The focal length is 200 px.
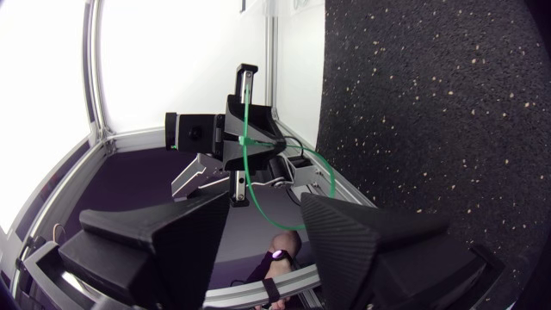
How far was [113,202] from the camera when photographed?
116.7 centimetres

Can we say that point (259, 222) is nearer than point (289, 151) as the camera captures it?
No

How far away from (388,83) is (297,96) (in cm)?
37.5

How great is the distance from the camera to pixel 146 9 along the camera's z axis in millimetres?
516

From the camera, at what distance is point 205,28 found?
632 millimetres

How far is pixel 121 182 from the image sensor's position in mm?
1364

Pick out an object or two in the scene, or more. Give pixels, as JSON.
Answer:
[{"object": "tie", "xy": [245, 146]}]

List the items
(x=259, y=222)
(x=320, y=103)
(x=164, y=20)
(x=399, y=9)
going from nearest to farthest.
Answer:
(x=399, y=9) < (x=320, y=103) < (x=164, y=20) < (x=259, y=222)

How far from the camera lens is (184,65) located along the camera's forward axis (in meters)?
0.667

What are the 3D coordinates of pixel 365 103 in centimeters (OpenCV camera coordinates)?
(18.2, -7.7, 32.7)

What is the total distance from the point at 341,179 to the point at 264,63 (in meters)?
0.570

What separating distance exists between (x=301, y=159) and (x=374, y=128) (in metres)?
0.237

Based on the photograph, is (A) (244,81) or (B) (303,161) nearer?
(A) (244,81)

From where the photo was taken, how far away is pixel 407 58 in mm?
215

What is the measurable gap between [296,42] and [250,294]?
2.130 feet

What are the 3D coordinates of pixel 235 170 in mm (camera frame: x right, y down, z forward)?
(-36, 29, 217)

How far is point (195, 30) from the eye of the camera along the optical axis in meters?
0.624

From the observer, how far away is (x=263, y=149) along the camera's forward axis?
5.63 inches
